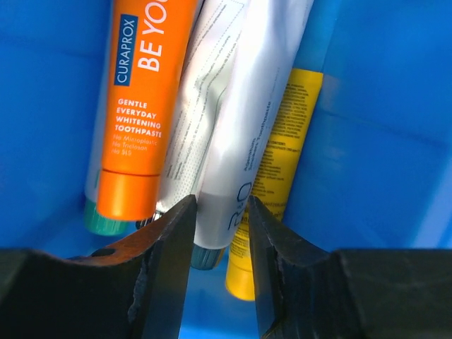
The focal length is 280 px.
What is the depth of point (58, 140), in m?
0.12
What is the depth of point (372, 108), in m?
0.11
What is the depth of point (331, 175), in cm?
13.8
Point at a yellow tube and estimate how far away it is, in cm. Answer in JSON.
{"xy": [283, 151], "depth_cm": 16.3}
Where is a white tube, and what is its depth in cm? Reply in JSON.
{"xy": [275, 22], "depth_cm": 11.6}
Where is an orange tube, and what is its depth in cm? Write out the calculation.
Pixel: (151, 28)
Endpoints: (107, 104), (173, 111)
Span in pixels = sqrt((173 - 107)^2 + (111 - 104)^2) = 66 px
Actual span ≈ 3.0 cm
Depth = focal length * actual span / span in pixels = 280 * 3.0 / 66 = 12.7 cm
